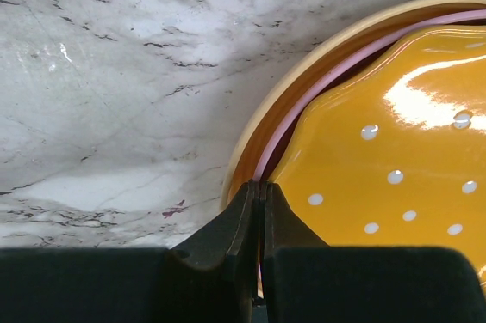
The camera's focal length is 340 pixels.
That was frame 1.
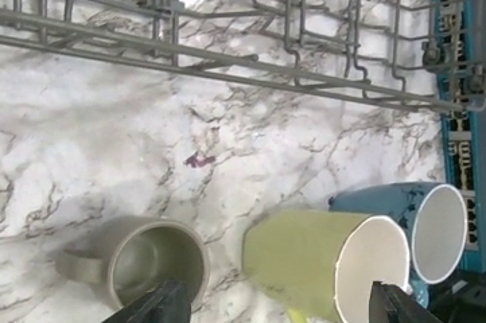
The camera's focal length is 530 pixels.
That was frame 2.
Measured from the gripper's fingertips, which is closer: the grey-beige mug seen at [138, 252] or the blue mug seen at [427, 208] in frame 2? the grey-beige mug
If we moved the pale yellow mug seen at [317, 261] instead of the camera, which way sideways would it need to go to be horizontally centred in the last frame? left
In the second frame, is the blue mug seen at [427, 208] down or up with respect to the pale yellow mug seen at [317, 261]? up
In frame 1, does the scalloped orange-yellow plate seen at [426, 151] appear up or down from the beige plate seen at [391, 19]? down
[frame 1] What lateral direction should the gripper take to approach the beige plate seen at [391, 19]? right
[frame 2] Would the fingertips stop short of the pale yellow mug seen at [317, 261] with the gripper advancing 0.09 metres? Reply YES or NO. YES
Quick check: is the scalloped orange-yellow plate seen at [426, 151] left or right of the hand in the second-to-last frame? right
